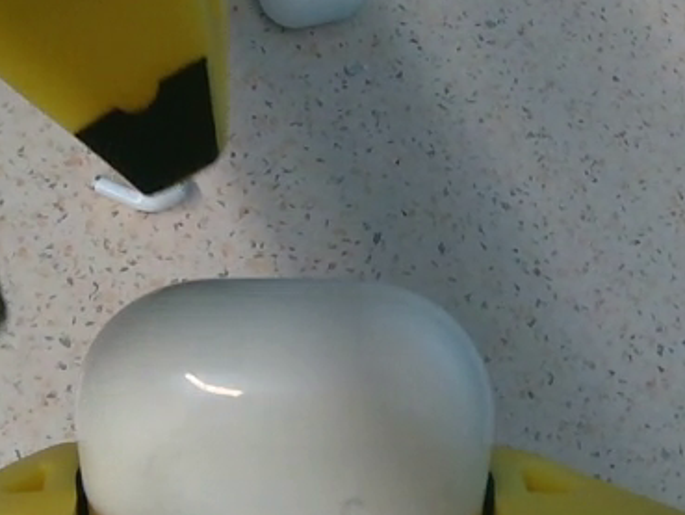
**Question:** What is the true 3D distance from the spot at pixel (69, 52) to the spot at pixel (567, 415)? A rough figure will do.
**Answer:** about 24 cm

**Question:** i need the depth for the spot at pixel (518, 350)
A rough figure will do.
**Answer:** about 29 cm

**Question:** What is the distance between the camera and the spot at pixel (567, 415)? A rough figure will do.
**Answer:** about 28 cm

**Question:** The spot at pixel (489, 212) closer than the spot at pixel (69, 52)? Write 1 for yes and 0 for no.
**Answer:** 0

